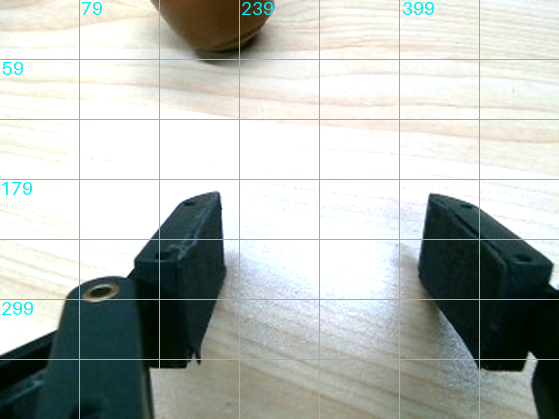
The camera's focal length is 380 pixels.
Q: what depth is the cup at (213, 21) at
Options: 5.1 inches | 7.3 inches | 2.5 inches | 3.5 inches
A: 5.1 inches
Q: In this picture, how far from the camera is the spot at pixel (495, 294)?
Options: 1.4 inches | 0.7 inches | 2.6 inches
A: 2.6 inches
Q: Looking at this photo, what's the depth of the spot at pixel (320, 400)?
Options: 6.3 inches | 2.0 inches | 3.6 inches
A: 3.6 inches
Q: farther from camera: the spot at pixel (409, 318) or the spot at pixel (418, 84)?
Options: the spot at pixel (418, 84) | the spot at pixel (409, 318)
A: the spot at pixel (418, 84)
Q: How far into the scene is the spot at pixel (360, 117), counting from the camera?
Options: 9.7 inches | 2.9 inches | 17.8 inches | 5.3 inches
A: 5.3 inches
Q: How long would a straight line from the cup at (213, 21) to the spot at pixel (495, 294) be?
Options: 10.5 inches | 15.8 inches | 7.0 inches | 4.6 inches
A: 4.6 inches
